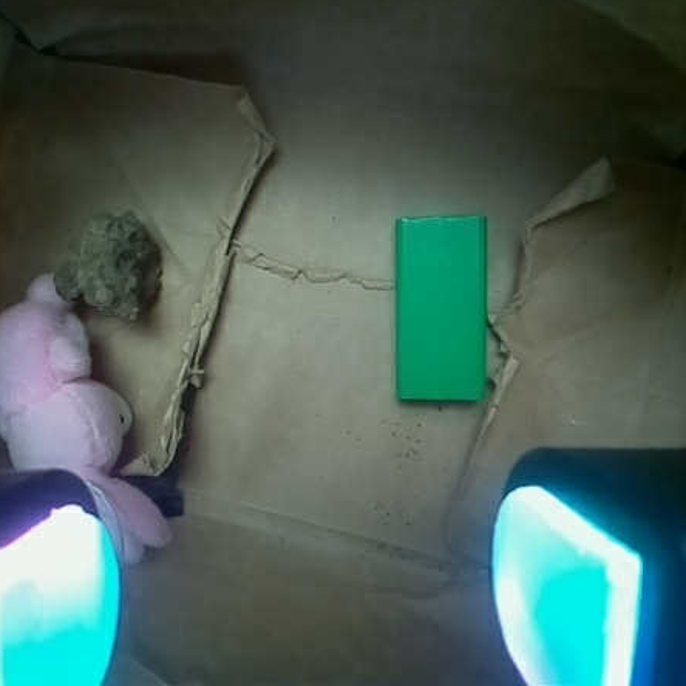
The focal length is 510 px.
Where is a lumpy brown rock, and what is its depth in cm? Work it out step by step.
Pixel: (112, 264)
Edge pixels: (75, 238), (152, 295)
Apparent size = sqrt((152 - 75)^2 + (295 - 238)^2) = 96 px
True size ≈ 3.1 cm
Distance = focal length * true size / apparent size = 510 * 3.1 / 96 = 16.5 cm
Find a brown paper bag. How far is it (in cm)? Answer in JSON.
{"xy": [319, 408], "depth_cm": 17.5}
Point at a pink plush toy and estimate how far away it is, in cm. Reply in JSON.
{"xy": [56, 393], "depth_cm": 14.9}
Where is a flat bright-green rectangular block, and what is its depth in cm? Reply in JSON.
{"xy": [441, 309], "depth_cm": 16.6}
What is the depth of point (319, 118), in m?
0.181
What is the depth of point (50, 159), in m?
0.190
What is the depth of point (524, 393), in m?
0.168
